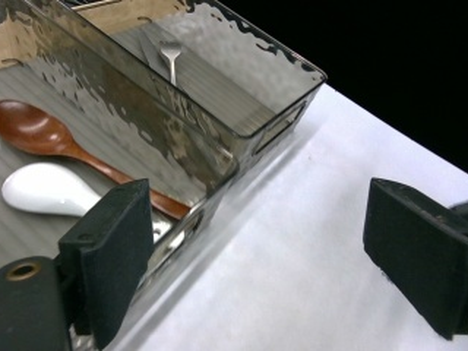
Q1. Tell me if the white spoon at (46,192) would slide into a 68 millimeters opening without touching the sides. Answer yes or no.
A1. Yes

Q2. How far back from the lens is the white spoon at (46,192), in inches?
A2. 8.8 inches, roughly.

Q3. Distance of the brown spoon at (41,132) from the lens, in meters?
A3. About 0.249 meters.

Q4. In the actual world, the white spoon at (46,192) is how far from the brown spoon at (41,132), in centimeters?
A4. They're about 5.6 centimeters apart.

